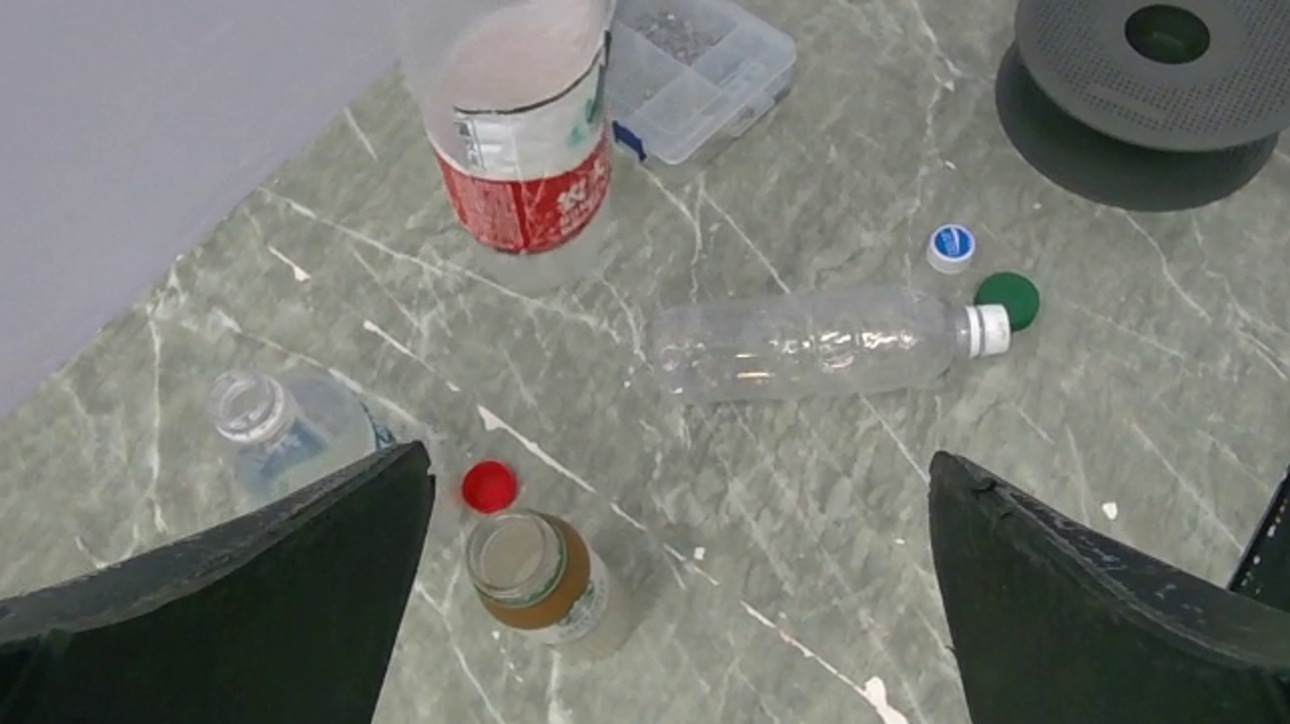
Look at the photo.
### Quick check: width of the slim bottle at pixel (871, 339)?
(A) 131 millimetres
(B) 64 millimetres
B

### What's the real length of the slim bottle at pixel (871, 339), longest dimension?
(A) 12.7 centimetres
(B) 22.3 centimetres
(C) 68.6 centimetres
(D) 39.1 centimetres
B

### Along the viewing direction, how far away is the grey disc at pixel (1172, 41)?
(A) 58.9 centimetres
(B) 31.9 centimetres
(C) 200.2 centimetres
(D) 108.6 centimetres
A

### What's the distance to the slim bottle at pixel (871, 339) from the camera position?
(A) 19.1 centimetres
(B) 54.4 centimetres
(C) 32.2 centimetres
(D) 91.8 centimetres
B

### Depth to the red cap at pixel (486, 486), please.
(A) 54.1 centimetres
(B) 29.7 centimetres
A

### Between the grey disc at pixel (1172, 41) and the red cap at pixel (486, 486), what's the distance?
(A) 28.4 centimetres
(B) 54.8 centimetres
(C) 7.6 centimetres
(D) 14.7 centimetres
B

